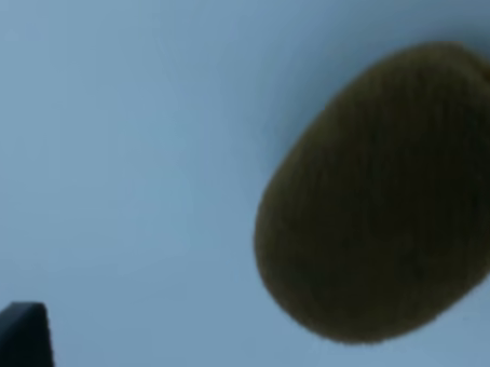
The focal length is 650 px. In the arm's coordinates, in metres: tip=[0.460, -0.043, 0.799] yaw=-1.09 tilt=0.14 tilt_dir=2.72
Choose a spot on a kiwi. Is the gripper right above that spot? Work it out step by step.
Kiwi: pixel (405, 191)
Going straight down, the gripper lands at: (289, 232)
Gap right in the picture ≈ 0.026 m
Gap up in the picture ≈ 0.013 m
Picture right, in the arm's axes = (cos(yaw), sin(yaw)) = (cos(-1.09), sin(-1.09)) = (0.462, -0.887)
Picture up, in the arm's axes = (-sin(yaw), cos(yaw)) = (0.887, 0.462)
Move = gap right × picture right + gap up × picture up = 0.026 × (0.462, -0.887) + 0.013 × (0.887, 0.462) = (0.024, -0.017) m
Target = tip + move = (0.460, -0.043) + (0.024, -0.017) = (0.484, -0.060) m
Distance to move = √(0.024² + (-0.017)²) = 0.029 m
Lined up (within 0.02 m)? 0.029 ≥ 0.02, so no
